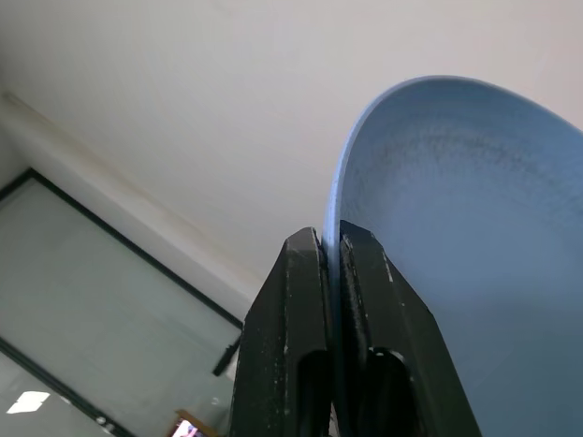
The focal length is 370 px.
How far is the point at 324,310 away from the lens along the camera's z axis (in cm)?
6.7

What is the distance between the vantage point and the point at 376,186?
12.8 centimetres

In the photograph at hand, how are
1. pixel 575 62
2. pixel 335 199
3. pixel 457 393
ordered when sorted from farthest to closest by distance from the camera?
pixel 575 62 > pixel 335 199 > pixel 457 393

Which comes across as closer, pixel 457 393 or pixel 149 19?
pixel 457 393

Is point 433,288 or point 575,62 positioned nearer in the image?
point 433,288

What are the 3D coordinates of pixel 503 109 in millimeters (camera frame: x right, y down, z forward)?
(94, -48, 163)

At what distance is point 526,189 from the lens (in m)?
0.178

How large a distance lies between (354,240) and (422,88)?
0.085m

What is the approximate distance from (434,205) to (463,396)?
99 millimetres

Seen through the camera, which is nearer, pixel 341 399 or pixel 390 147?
pixel 341 399

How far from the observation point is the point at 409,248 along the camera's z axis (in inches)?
5.26

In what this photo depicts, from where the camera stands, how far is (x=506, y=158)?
17.3cm

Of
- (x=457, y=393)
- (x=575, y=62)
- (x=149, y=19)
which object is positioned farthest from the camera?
(x=149, y=19)

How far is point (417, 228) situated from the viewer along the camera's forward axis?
0.455ft

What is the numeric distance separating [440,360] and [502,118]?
14.2cm

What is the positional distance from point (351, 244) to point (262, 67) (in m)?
0.803

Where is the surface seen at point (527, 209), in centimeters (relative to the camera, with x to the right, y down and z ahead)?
(11.3, -0.5, 17.7)

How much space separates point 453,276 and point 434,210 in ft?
0.087

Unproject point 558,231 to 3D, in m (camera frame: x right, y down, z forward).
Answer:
(0.128, 0.006, 0.176)

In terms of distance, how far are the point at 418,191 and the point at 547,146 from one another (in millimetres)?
83

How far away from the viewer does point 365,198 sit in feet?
0.400

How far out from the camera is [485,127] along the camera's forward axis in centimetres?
16.3

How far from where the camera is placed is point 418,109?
0.139 meters
